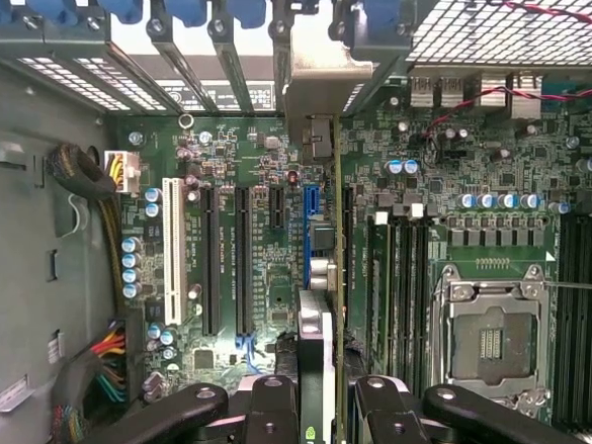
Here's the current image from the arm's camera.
As seen in the photo, which lies farther from the camera: the gpu near (315, 366) or the perforated wall near (501, 32)?
=> The perforated wall
As seen in the photo, which lies farther from the camera: the spot at pixel (254, 222) or the spot at pixel (180, 24)?
=> The spot at pixel (254, 222)
As seen in the photo, which lies farther from the camera: the spot at pixel (107, 38) or the spot at pixel (74, 168)?
=> The spot at pixel (74, 168)
